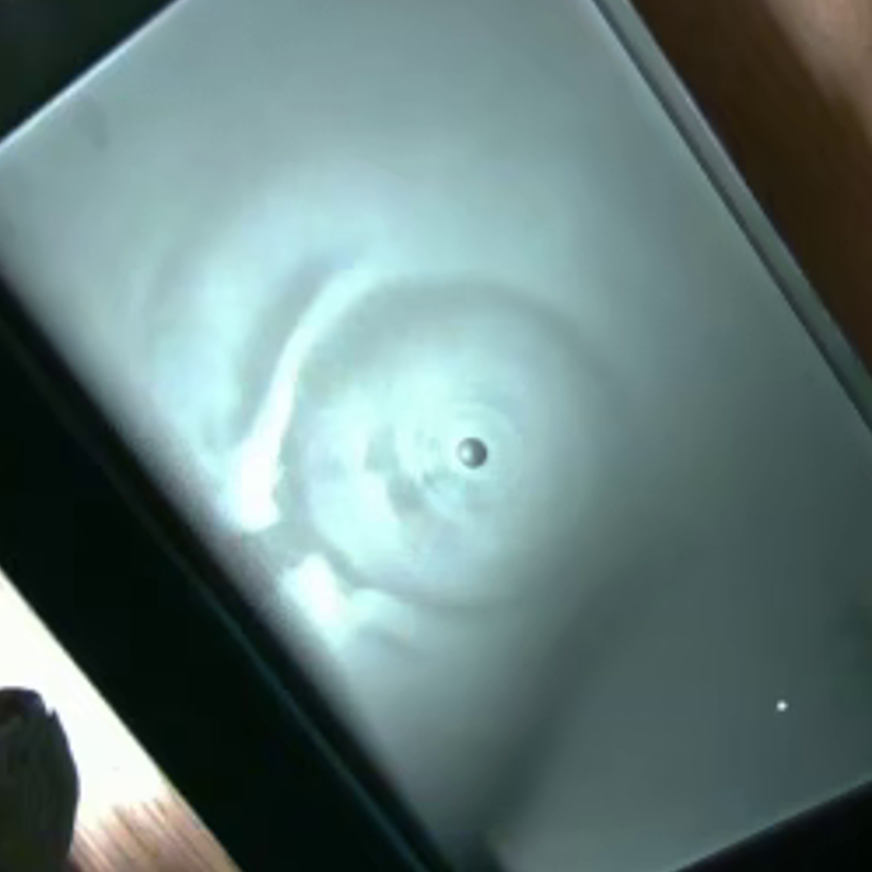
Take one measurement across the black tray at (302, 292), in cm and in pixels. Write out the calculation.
Physical size ≈ 18.6 cm
Opposite edges: (97, 677), (775, 236)
Size in the image = sqrt((775 - 97)^2 + (677 - 236)^2) = 809 px
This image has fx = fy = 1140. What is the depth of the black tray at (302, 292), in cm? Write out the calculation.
Depth = focal length * physical size / size in the image = 1140 * 18.6 / 809 = 26.2 cm
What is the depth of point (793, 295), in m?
0.251
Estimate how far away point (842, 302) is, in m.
0.256
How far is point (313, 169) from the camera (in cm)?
26.3
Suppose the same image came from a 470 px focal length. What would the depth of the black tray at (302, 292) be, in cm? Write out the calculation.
Depth = focal length * physical size / size in the image = 470 * 18.6 / 809 = 10.8 cm
